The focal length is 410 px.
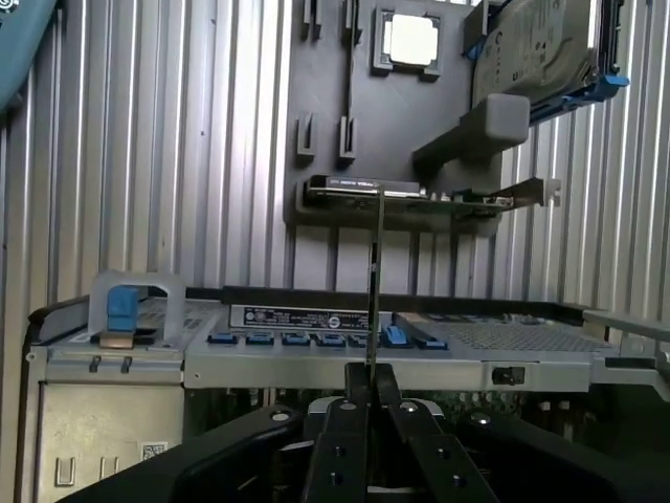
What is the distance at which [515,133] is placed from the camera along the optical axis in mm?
249

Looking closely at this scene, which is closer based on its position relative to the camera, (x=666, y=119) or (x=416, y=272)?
(x=416, y=272)

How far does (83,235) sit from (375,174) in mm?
259

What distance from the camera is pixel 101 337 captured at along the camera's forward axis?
0.206 meters

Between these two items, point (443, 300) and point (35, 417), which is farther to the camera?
point (443, 300)

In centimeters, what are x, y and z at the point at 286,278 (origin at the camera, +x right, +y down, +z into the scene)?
(-4.3, 2.0, 37.6)

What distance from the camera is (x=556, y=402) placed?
39.6cm

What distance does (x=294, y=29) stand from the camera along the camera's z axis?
0.367 metres

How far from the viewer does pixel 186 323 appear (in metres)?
0.269

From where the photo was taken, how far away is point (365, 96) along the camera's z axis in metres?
0.372

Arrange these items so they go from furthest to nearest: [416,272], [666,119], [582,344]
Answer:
[666,119] → [416,272] → [582,344]

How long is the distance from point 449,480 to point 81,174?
0.376 m

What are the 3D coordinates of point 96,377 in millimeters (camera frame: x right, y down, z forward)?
(-116, 59, 199)

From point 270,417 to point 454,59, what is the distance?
38.3 cm

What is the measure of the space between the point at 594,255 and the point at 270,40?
382 millimetres

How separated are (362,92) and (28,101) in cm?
28.2

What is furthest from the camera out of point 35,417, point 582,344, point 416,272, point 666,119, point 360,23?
point 666,119

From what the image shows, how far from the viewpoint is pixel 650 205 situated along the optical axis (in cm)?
43.6

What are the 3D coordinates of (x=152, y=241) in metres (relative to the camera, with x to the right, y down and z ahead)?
(-0.158, -0.013, 0.357)

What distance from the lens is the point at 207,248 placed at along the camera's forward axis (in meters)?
0.365

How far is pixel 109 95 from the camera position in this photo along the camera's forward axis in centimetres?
34.8

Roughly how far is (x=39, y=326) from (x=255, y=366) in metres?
0.106

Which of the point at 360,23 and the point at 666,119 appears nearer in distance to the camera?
the point at 360,23
